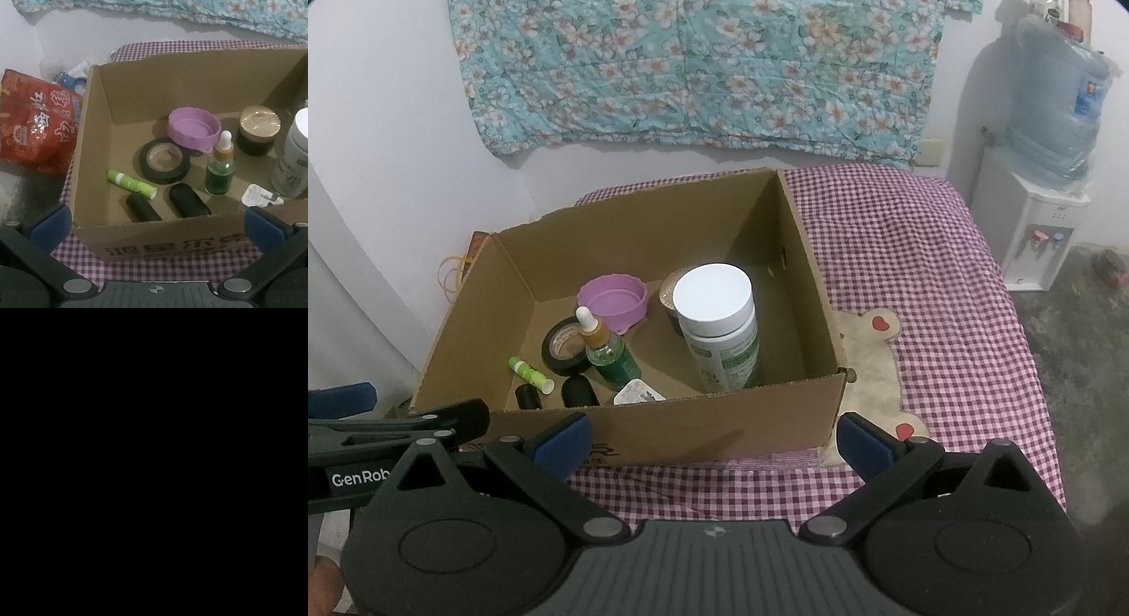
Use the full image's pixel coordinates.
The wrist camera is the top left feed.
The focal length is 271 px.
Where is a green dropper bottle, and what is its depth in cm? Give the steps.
Position in the image: (220, 169)
Edges: (209, 160), (235, 166)
Apparent size = √((235 - 209)² + (166 - 160)²) = 27 px
Physical size ≈ 3.0 cm
Depth = focal length × physical size / apparent size = 271 × 3.0 / 27 = 30.1 cm
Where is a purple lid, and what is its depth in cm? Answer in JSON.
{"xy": [194, 128], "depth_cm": 37.6}
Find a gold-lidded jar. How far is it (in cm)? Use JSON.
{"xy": [259, 129], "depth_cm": 32.9}
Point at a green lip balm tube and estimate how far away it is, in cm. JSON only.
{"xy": [131, 183], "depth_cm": 32.5}
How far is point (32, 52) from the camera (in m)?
0.98
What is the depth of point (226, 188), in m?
0.31
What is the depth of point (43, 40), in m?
1.01
